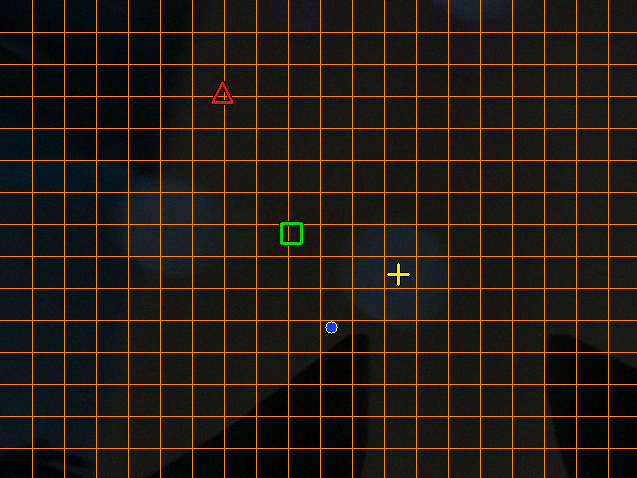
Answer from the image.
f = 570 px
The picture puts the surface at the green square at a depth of 22 cm.
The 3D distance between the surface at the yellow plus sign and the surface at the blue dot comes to 7 cm.
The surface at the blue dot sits 21 cm from the camera.
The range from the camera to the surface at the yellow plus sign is 15 cm.
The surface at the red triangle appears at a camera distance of 23 cm.
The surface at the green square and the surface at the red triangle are 6 cm apart.
